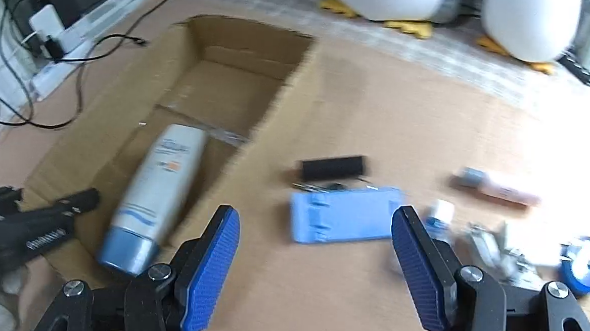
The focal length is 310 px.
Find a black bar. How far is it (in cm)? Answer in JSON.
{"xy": [333, 168], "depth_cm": 23.5}
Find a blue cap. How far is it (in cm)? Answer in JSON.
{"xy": [129, 251], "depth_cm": 17.5}
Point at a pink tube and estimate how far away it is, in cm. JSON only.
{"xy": [498, 187], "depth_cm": 20.8}
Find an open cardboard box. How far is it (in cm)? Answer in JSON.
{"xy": [242, 43], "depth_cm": 30.4}
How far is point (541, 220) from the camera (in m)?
0.20
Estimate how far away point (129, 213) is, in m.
0.19
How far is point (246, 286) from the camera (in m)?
0.20
